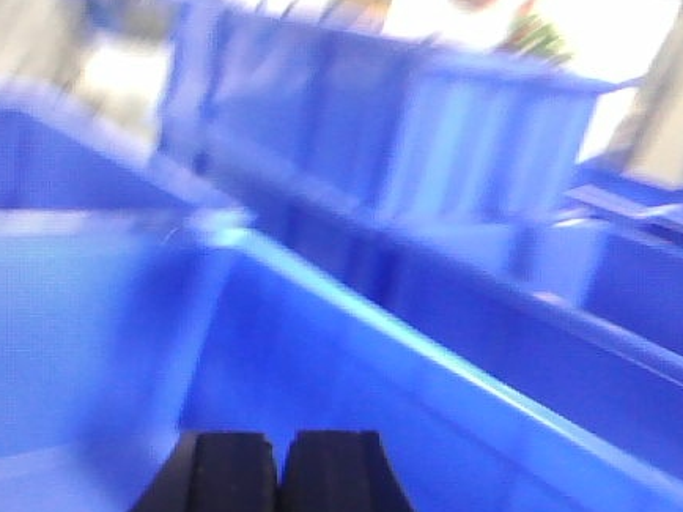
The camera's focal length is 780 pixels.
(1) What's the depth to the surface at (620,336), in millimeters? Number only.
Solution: 518
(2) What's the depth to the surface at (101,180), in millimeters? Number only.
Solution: 672
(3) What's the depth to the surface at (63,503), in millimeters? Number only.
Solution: 451
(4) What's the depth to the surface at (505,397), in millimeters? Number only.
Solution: 370
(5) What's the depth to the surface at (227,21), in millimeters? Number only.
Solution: 798
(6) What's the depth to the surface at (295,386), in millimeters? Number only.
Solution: 473
